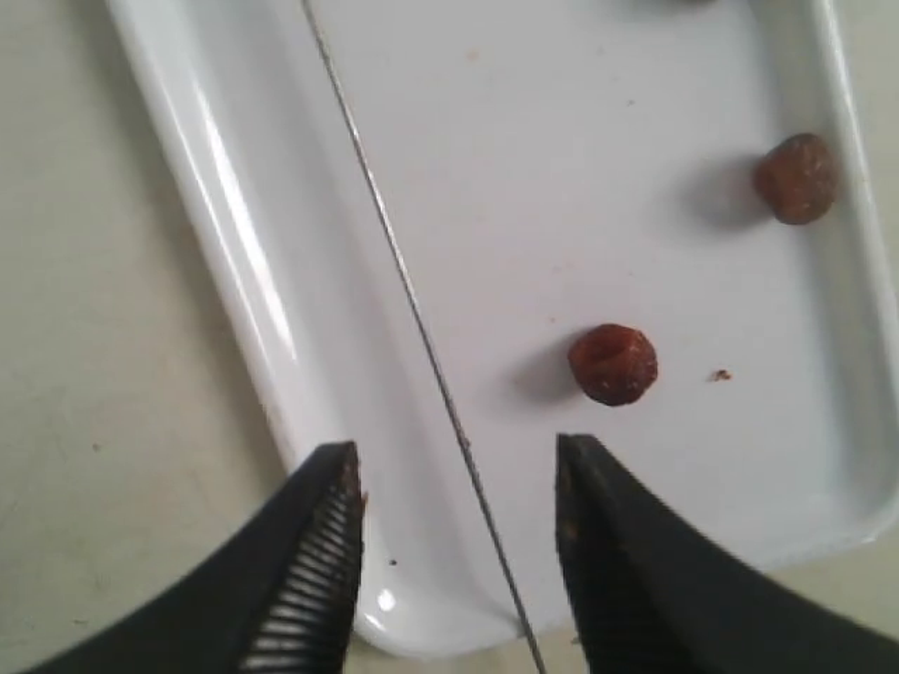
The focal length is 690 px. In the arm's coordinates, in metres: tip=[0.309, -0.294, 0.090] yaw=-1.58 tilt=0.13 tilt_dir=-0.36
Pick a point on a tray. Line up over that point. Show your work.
Tray: pixel (563, 148)
Where the gripper would land: (437, 333)
Offset right in the image: about 0.037 m
Offset up in the image: about 0.057 m
Image right, in the arm's axes = (cos(yaw), sin(yaw)) = (cos(-1.58), sin(-1.58)) = (-0.009, -1.000)
Image up, in the arm's axes = (-sin(yaw), cos(yaw)) = (1.000, -0.009)
Move = offset right * image right + offset up * image up = 0.037 * (-0.009, -1.000) + 0.057 * (1.000, -0.009) = (0.057, -0.038) m
Goal = tip + move = (0.309, -0.294) + (0.057, -0.038) = (0.366, -0.332) m
Length of the move = sqrt(0.057^2 + (-0.038)^2) = 0.069 m
Already lined up (within 0.02 m)? 0.069 >= 0.02, so no
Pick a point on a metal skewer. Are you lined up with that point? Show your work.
Metal skewer: pixel (464, 441)
Where the gripper would land: (437, 333)
Offset right in the image: about 0.008 m
Offset up in the image: about -0.035 m
Image right, in the arm's axes = (cos(yaw), sin(yaw)) = (cos(-1.58), sin(-1.58)) = (-0.009, -1.000)
Image up, in the arm's axes = (-sin(yaw), cos(yaw)) = (1.000, -0.009)
Move = offset right * image right + offset up * image up = 0.008 * (-0.009, -1.000) + (-0.035) * (1.000, -0.009) = (-0.035, -0.008) m
Goal = tip + move = (0.309, -0.294) + (-0.035, -0.008) = (0.274, -0.302) m
Length of the move = sqrt((-0.035)^2 + (-0.008)^2) = 0.036 m
Lined up (within 0.02 m)? 0.036 >= 0.02, so no
